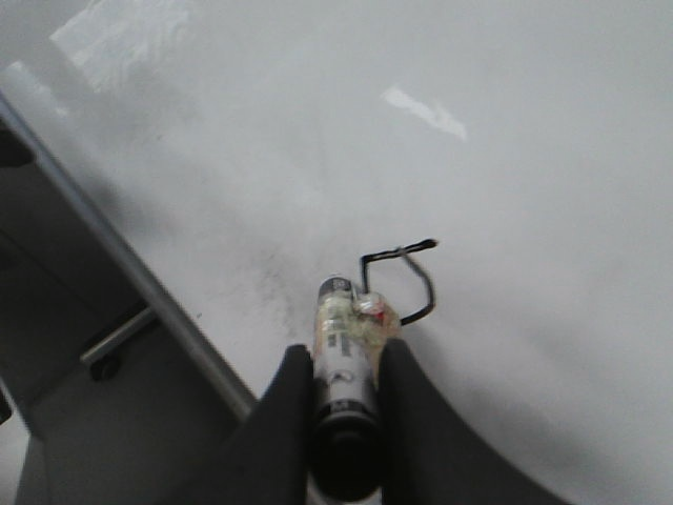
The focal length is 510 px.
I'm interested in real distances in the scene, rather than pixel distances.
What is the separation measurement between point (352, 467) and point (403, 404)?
1.7 cm

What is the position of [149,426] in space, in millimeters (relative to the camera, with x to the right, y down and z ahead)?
(-475, 460, 1291)

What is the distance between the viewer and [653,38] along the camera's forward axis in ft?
0.522

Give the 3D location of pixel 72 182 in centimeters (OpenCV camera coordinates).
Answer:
(-22.5, -5.0, 43.5)

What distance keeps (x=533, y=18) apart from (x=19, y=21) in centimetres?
48.0

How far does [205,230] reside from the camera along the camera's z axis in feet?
1.040

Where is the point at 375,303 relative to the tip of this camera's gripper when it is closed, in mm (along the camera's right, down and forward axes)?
(10, -12, 45)

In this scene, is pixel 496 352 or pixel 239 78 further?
pixel 239 78

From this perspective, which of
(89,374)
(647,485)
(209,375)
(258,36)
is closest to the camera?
(647,485)

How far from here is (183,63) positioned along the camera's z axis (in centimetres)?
31.6

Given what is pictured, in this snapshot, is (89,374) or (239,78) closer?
(239,78)

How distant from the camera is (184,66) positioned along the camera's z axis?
0.316m

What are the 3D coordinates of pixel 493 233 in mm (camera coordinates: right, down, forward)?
(59, -3, 199)

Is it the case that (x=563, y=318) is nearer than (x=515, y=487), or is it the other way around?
(x=515, y=487)

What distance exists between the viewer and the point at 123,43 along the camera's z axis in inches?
14.19

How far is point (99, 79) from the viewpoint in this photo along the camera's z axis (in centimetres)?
38.7

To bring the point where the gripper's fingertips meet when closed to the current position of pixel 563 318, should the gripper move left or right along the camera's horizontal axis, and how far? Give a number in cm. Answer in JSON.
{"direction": "right", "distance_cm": 7.9}

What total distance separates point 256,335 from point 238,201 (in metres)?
0.077

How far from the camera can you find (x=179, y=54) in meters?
0.319

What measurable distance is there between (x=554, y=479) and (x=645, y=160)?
0.118 metres

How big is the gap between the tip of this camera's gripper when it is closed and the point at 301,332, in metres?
0.156

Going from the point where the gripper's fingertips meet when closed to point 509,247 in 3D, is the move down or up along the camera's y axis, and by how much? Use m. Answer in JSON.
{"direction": "up", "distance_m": 0.029}

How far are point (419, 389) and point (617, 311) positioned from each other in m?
0.116

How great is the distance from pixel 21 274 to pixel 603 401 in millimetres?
1188

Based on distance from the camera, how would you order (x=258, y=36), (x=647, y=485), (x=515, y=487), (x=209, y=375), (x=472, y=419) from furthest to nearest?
1. (x=209, y=375)
2. (x=258, y=36)
3. (x=472, y=419)
4. (x=647, y=485)
5. (x=515, y=487)

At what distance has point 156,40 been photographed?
33.3 cm

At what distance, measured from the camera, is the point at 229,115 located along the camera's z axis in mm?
292
